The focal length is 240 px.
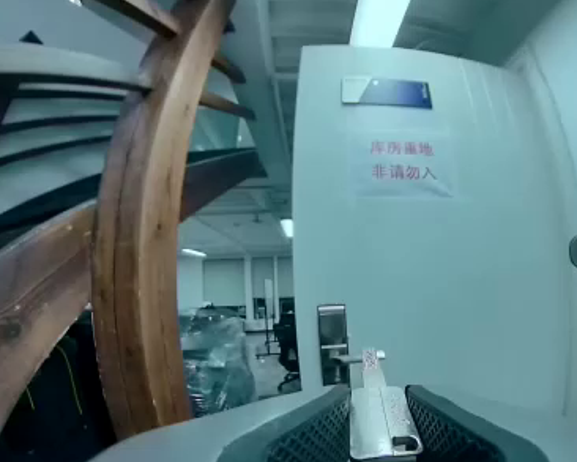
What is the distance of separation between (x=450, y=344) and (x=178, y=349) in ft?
2.24

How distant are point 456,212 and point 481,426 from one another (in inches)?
25.19

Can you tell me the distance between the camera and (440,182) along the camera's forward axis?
0.56 meters

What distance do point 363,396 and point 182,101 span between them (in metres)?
0.76

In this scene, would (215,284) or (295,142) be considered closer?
(295,142)

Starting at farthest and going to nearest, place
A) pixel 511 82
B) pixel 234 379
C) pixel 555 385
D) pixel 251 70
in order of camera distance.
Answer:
pixel 251 70 > pixel 234 379 > pixel 511 82 > pixel 555 385

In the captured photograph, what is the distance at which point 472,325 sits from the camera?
0.46m

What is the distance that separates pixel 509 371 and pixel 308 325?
0.60 m

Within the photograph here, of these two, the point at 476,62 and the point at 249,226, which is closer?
the point at 476,62

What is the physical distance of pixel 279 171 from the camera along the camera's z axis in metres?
2.42

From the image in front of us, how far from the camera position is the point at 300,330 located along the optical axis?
56.0 cm

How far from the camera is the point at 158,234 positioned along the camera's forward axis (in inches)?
21.62

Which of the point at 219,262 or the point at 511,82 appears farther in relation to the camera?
the point at 219,262

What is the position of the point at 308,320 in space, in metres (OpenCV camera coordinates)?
(0.040, 0.218, 0.561)

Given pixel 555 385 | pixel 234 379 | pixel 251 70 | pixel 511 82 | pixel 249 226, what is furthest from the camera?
pixel 249 226

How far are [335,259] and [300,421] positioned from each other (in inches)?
20.83

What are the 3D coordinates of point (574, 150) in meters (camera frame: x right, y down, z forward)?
(0.838, -0.318, 0.390)

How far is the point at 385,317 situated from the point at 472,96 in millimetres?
774

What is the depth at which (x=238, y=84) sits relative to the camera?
1.32 meters

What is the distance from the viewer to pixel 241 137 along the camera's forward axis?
121.29 inches

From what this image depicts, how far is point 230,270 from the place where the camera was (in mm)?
3994

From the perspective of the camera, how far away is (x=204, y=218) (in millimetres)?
3914

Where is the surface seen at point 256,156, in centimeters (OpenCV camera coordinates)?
(-28.6, -62.4, 210.7)
